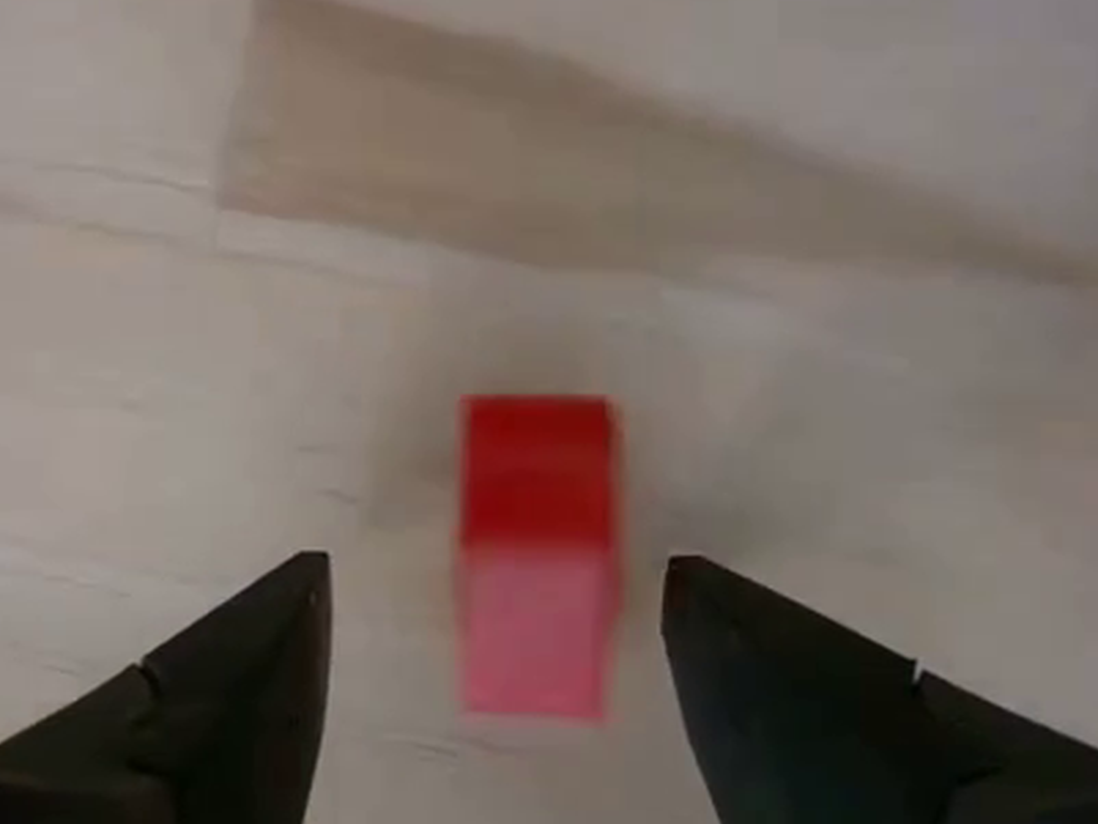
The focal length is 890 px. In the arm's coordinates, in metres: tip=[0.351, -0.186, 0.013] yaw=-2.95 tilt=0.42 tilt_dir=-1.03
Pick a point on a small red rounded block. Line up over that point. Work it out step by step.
Small red rounded block: at (540, 568)
Spot straight below the gripper: (515, 611)
Gap right in the image: about 0.003 m
Gap up in the image: about 0.006 m
Image right, in the arm's axes = (cos(yaw), sin(yaw)) = (cos(-2.95), sin(-2.95)) = (-0.982, -0.190)
Image up, in the arm's axes = (-sin(yaw), cos(yaw)) = (0.190, -0.982)
Move = gap right * image right + gap up * image up = 0.003 * (-0.982, -0.190) + 0.006 * (0.190, -0.982) = (-0.002, -0.006) m
Target = tip + move = (0.351, -0.186) + (-0.002, -0.006) = (0.349, -0.192) m
Length of the move = sqrt((-0.002)^2 + (-0.006)^2) = 0.006 m
Lined up before the move (within 0.02 m)? 0.006 < 0.02, so yes
